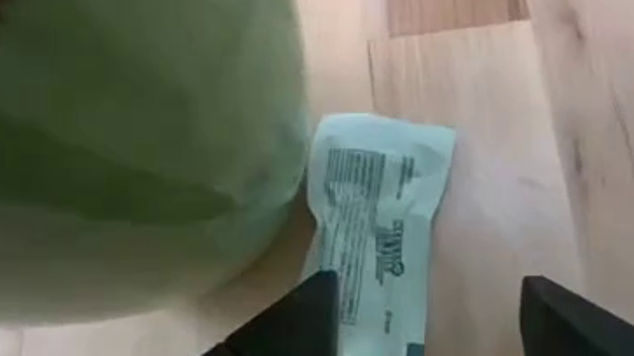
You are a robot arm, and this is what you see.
distance camera to the single pale green-and-white packet at pixel [381, 238] (cm) = 14
the green cup at pixel [32, 96] range from camera (cm) = 5
the green cup at pixel [32, 96] left/right of gripper = left
alignment offset from the gripper's centerline to the single pale green-and-white packet at pixel [381, 238] (cm; count right and up as positive) = [-1, 0]
